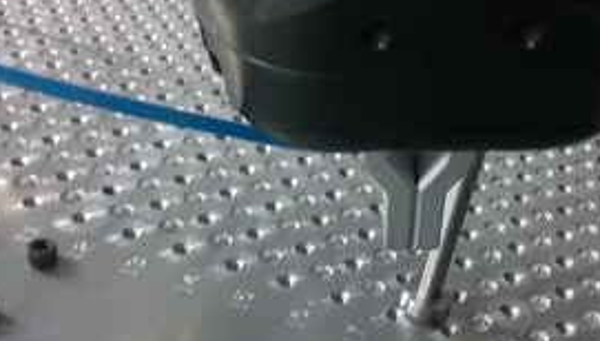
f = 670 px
Query: Relative to the camera, is the point at (594, 195) nearer than the point at (300, 337)? Answer yes or no.
Result: No.
Query: Relative to the camera, is the point at (273, 191) nearer than the point at (9, 306)? Answer yes or no.
Result: No.
Query: Relative to the camera, is the thin post seen at (435, 280) nearer than the point at (528, 233)? Answer yes or no.
Result: Yes.
